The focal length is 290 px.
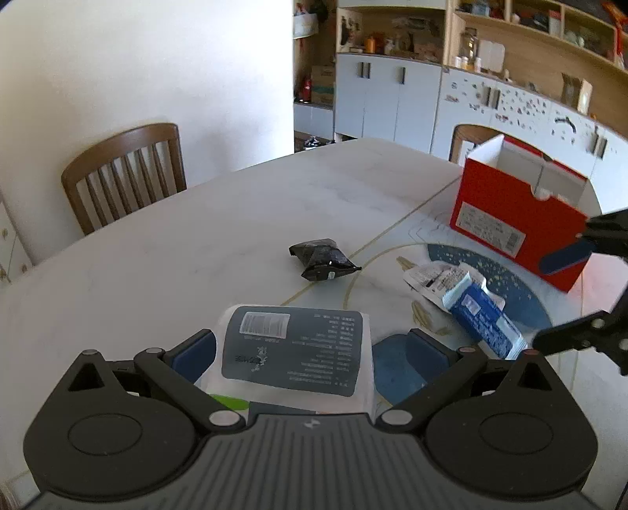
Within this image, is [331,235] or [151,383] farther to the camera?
[331,235]

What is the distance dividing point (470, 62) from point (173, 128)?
2.017m

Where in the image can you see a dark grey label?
[292, 352]

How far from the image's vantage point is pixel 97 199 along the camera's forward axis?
0.625 meters

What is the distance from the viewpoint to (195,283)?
30.8 centimetres

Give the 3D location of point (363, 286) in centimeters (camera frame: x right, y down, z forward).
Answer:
(5.1, 2.6, 29.6)

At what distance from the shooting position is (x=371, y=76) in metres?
1.769

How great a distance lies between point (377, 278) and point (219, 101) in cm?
83.1

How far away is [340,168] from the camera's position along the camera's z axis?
0.528 meters

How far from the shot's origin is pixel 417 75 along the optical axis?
5.240 feet

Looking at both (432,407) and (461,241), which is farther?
(461,241)

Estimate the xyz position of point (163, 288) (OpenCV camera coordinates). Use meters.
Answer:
(-0.170, 0.030, 0.301)

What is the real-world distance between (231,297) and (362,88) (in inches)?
82.16

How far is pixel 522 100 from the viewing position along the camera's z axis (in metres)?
1.306

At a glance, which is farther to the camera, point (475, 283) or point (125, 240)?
point (125, 240)

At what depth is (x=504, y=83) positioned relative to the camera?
1316 mm

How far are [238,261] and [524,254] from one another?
1.161ft

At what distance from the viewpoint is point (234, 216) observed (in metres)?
0.410
